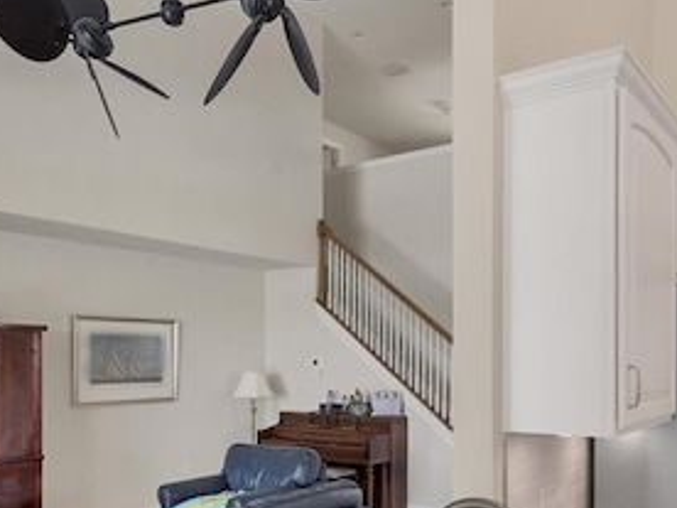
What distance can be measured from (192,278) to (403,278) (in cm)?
230

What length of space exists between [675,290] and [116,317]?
16.9ft

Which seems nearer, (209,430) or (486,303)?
(486,303)

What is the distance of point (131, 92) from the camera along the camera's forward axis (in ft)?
18.8

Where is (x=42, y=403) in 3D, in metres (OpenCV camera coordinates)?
(-2.20, 1.16, 5.52)

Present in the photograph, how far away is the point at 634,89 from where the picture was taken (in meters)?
1.79

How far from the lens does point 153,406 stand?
652cm

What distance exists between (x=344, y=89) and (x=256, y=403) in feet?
12.3

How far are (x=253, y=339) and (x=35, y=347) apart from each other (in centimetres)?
255

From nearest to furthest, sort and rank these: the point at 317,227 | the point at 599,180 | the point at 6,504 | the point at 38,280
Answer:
the point at 599,180 < the point at 6,504 < the point at 38,280 < the point at 317,227

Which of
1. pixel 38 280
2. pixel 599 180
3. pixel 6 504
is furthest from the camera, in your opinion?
pixel 38 280

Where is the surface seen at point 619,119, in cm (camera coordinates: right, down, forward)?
(68, -32, 170)

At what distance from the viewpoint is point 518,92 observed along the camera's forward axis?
1886 millimetres

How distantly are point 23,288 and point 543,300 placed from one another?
4.96 m

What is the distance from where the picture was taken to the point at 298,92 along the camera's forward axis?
722 centimetres

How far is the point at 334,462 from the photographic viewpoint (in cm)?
625

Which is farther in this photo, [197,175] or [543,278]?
[197,175]

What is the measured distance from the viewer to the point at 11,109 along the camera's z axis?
5.05m

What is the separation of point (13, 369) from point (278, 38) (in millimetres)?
3783

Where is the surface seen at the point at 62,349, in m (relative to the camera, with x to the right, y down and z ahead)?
(-2.21, 0.81, 5.97)

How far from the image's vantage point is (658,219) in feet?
6.38

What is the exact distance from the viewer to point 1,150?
16.3ft

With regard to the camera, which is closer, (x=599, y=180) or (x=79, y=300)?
(x=599, y=180)
